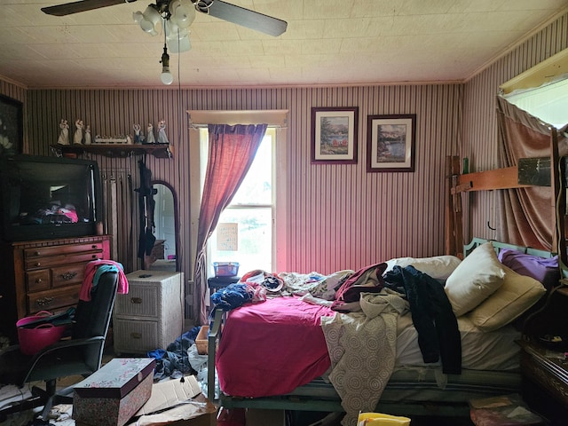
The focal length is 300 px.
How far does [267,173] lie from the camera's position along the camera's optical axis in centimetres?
343

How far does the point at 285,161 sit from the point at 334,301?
1.65 m

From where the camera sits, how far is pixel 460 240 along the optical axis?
3.01 meters

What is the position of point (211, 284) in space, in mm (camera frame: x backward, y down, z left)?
(-3139, 740, 749)

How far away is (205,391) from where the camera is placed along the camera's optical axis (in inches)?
89.4

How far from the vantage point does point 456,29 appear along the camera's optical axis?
7.21 feet

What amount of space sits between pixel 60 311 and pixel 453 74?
4.34 meters

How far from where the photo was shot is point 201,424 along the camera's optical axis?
4.87 ft

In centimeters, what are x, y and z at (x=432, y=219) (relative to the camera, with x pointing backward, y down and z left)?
(-329, 7, -161)

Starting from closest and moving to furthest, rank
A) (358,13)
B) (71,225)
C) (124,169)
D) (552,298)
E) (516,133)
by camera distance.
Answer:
(552,298)
(358,13)
(516,133)
(71,225)
(124,169)

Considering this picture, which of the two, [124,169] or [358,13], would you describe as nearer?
[358,13]

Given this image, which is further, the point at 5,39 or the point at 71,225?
the point at 71,225

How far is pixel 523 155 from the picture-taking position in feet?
7.53

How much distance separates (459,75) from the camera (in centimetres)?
305

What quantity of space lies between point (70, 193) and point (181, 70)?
160 centimetres

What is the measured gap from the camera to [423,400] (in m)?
1.84

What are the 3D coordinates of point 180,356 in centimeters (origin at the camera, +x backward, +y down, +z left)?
(-277, 131, 94)

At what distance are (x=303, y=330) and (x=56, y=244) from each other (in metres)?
2.31

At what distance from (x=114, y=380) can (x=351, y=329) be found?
53.3 inches

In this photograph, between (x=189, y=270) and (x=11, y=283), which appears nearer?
(x=11, y=283)

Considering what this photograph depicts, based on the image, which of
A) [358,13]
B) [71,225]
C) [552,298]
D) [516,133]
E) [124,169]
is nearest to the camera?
[552,298]

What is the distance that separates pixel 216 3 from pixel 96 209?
8.15 ft

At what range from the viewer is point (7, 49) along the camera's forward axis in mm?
2504
